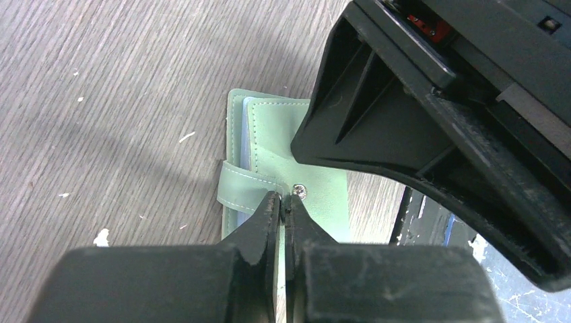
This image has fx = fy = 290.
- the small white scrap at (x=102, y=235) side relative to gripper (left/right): left
